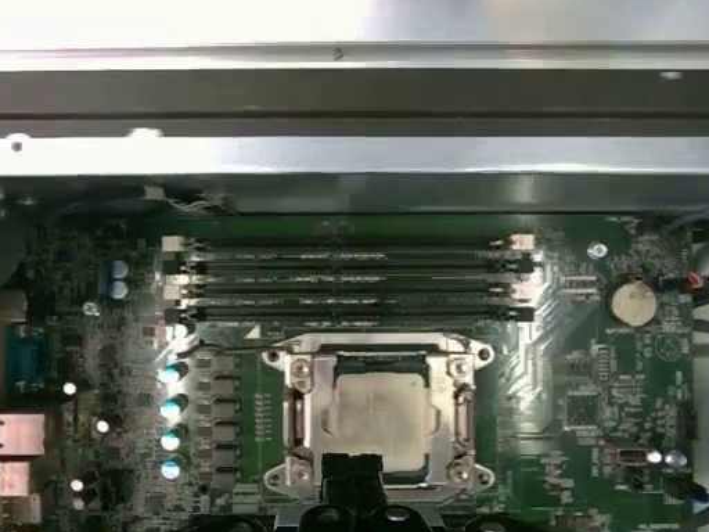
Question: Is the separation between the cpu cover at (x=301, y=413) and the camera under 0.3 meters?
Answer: Yes.

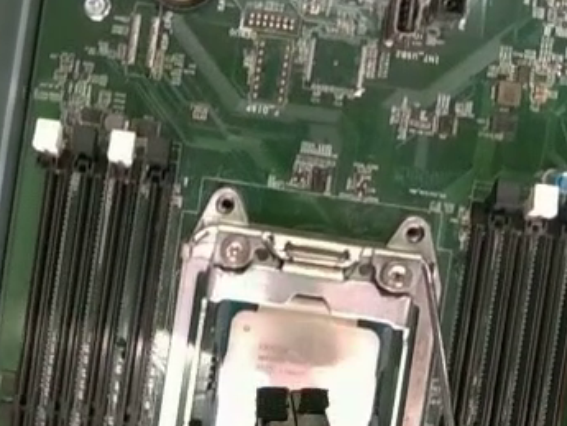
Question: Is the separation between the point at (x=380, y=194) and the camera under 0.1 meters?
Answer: No.

